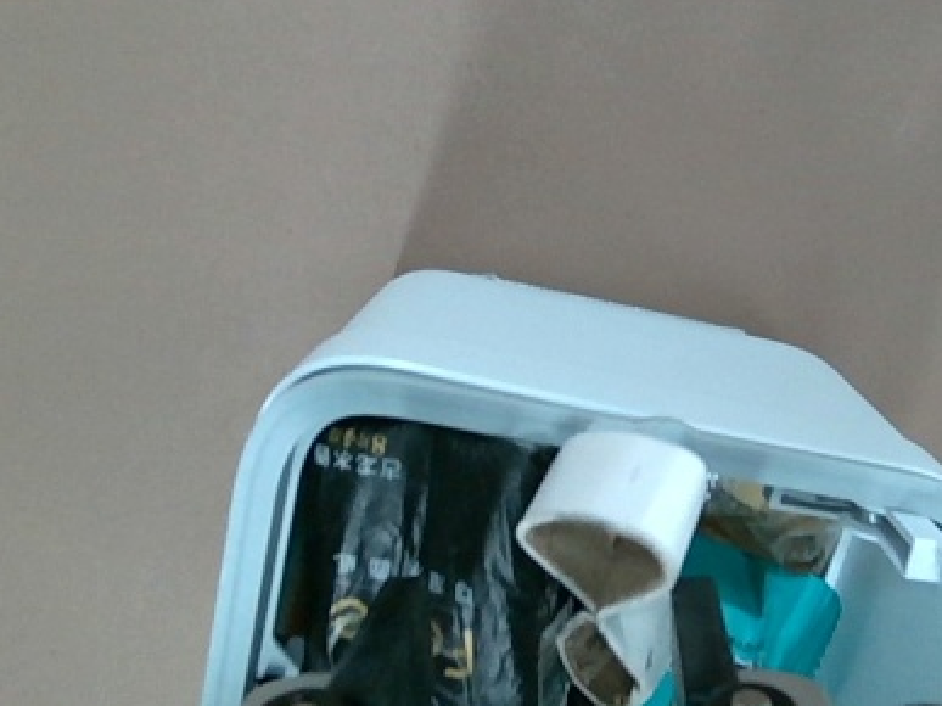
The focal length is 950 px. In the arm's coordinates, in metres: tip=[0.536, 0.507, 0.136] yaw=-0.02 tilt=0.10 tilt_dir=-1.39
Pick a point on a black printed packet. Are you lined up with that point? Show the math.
Black printed packet: at (422, 556)
Going straight down, the gripper lands at: (549, 595)
Offset right in the image ≈ -0.022 m
Offset up in the image ≈ 0.009 m
Image right, in the arm's axes = (cos(yaw), sin(yaw)) = (cos(-0.02), sin(-0.02)) = (1.000, -0.020)
Image up, in the arm's axes = (-sin(yaw), cos(yaw)) = (0.020, 1.000)
Move = offset right * image right + offset up * image up = -0.022 * (1.000, -0.020) + 0.009 * (0.020, 1.000) = (-0.022, 0.009) m
Goal = tip + move = (0.536, 0.507) + (-0.022, 0.009) = (0.514, 0.516) m
Length of the move = sqrt((-0.022)^2 + 0.009^2) = 0.024 m
Lined up (within 0.02 m)? 0.024 >= 0.02, so no
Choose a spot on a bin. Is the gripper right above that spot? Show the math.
Bin: at (558, 337)
Going straight down, the gripper lands at: (549, 595)
Offset right in the image ≈ 0.001 m
Offset up in the image ≈ 0.034 m
Image right, in the arm's axes = (cos(yaw), sin(yaw)) = (cos(-0.02), sin(-0.02)) = (1.000, -0.020)
Image up, in the arm's axes = (-sin(yaw), cos(yaw)) = (0.020, 1.000)
Move = offset right * image right + offset up * image up = 0.001 * (1.000, -0.020) + 0.034 * (0.020, 1.000) = (0.002, 0.034) m
Goal = tip + move = (0.536, 0.507) + (0.002, 0.034) = (0.538, 0.541) m
Length of the move = sqrt(0.002^2 + 0.034^2) = 0.034 m
Lined up (within 0.02 m)? 0.034 >= 0.02, so no
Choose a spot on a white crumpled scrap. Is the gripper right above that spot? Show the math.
White crumpled scrap: at (617, 524)
Going straight down, the gripper lands at: (549, 595)
Offset right in the image ≈ 0.013 m
Offset up in the image ≈ 0.023 m
Image right, in the arm's axes = (cos(yaw), sin(yaw)) = (cos(-0.02), sin(-0.02)) = (1.000, -0.020)
Image up, in the arm's axes = (-sin(yaw), cos(yaw)) = (0.020, 1.000)
Move = offset right * image right + offset up * image up = 0.013 * (1.000, -0.020) + 0.023 * (0.020, 1.000) = (0.013, 0.023) m
Goal = tip + move = (0.536, 0.507) + (0.013, 0.023) = (0.549, 0.530) m
Length of the move = sqrt(0.013^2 + 0.023^2) = 0.026 m
Lined up (within 0.02 m)? 0.026 >= 0.02, so no
